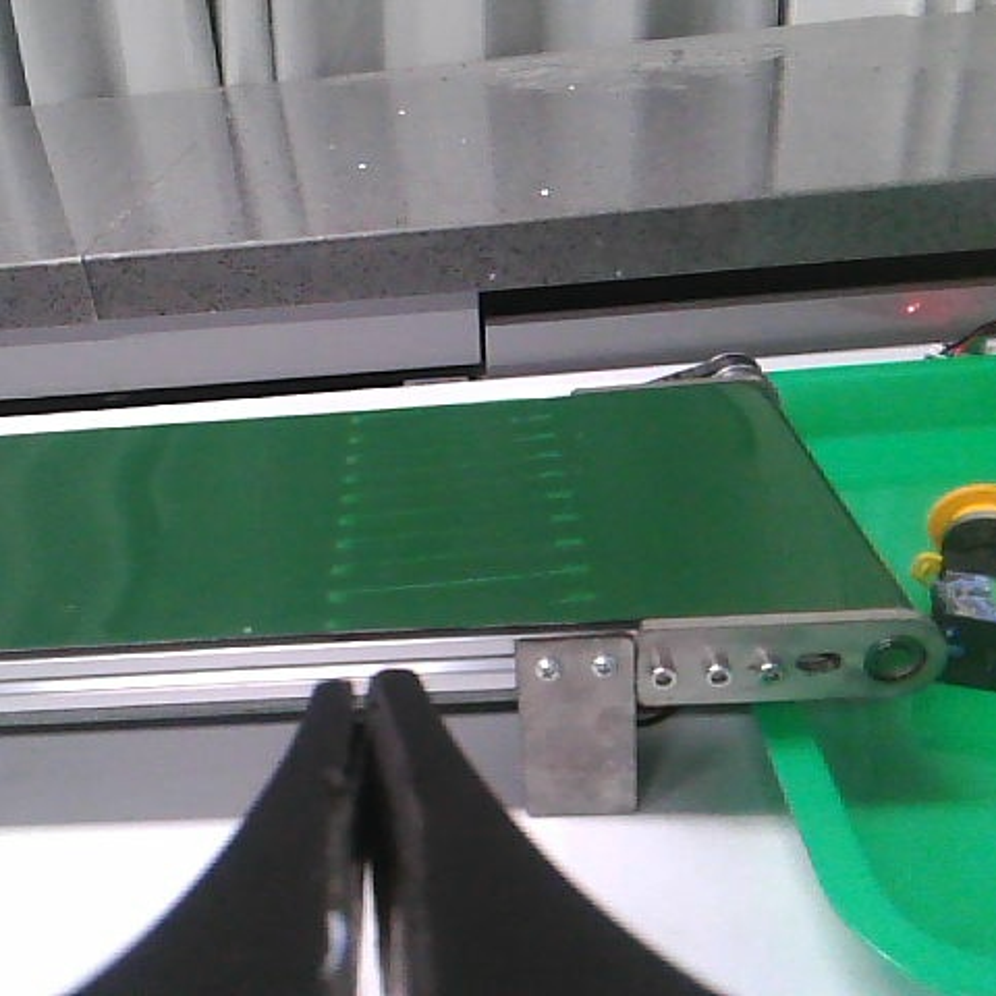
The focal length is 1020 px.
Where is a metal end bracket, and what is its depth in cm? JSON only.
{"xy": [582, 718], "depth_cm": 30.2}
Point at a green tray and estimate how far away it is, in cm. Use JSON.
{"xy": [914, 833], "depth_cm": 29.8}
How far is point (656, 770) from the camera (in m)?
0.33
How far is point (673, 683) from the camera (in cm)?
28.9
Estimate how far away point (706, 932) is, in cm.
28.2
